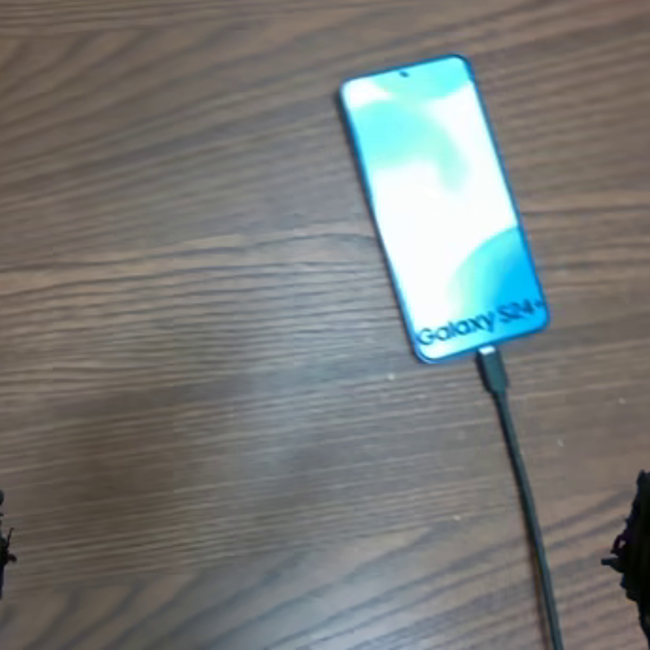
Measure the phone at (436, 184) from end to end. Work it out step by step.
Real size ≈ 15.5 cm
Edges: (401, 68), (485, 345)
Size in pixels = √((485 − 401)² + (345 − 68)²) = 289 px
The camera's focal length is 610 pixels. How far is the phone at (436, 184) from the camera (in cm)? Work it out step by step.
Depth = focal length × real size / size in pixels = 610 × 15.5 / 289 = 32.7 cm
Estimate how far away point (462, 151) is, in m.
0.327
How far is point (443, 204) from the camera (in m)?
0.324
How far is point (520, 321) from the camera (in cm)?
32.1
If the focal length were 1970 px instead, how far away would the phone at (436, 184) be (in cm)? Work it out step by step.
Depth = focal length × real size / size in pixels = 1970 × 15.5 / 289 = 105.7 cm
